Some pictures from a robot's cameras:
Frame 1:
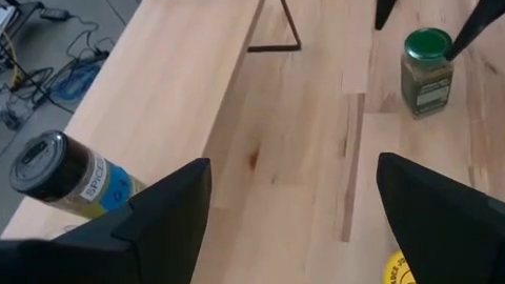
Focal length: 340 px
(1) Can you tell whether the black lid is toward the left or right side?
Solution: left
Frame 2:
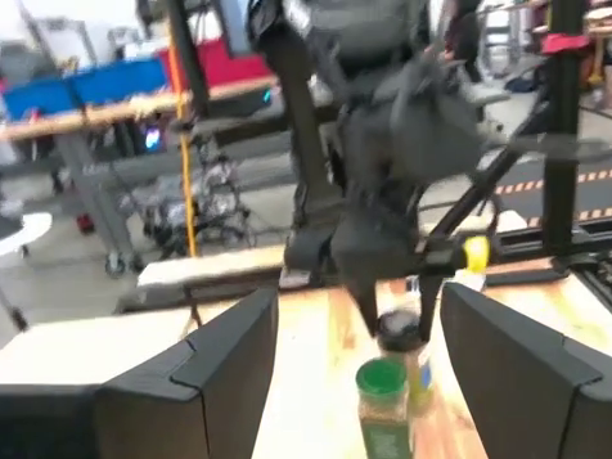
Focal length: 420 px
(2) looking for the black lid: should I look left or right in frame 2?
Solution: right
